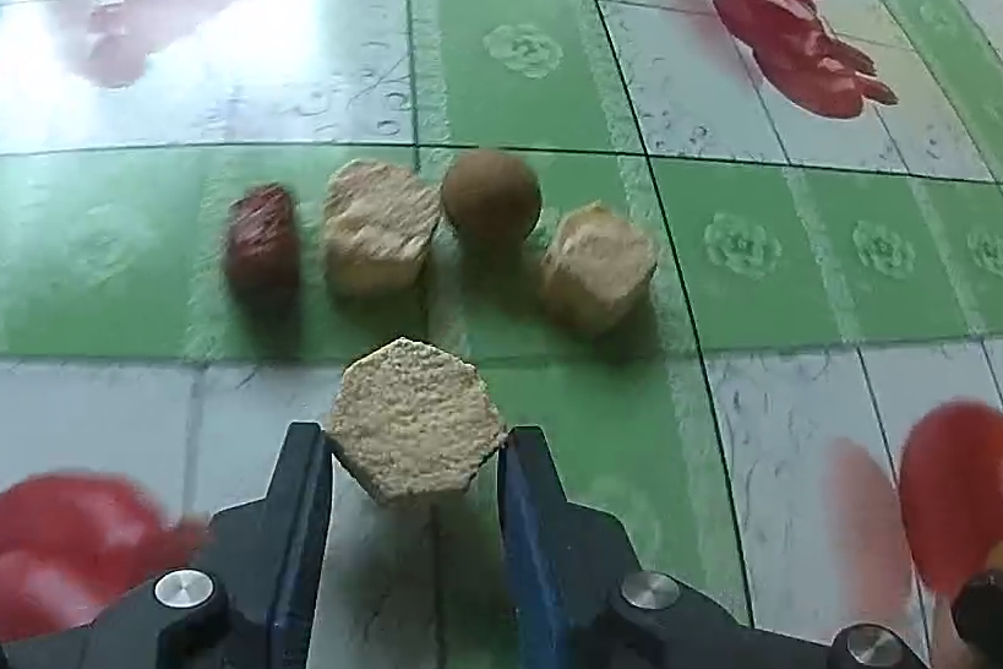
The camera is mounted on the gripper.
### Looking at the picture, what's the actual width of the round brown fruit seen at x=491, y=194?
0.8 inches

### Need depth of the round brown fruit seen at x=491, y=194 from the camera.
The depth is 6.2 inches.

